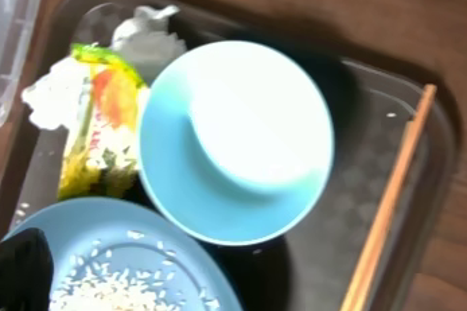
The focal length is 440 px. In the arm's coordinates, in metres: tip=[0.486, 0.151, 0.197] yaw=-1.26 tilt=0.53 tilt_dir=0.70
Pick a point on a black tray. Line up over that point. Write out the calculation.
Black tray: at (291, 272)
Spot straight below the gripper: (319, 182)
Gap right in the image ≈ -0.023 m
Gap up in the image ≈ -0.066 m
Image right, in the arm's axes = (cos(yaw), sin(yaw)) = (cos(-1.26), sin(-1.26)) = (0.306, -0.952)
Image up, in the arm's axes = (-sin(yaw), cos(yaw)) = (0.952, 0.306)
Move = gap right × image right + gap up × image up = -0.023 × (0.306, -0.952) + (-0.066) × (0.952, 0.306) = (-0.070, 0.002) m
New position = tip + move = (0.486, 0.151) + (-0.070, 0.002) = (0.416, 0.153) m
Length of the move = √((-0.070)² + 0.002²) = 0.070 m
Lined up before moving (within 0.02 m)? 0.070 ≥ 0.02, so no
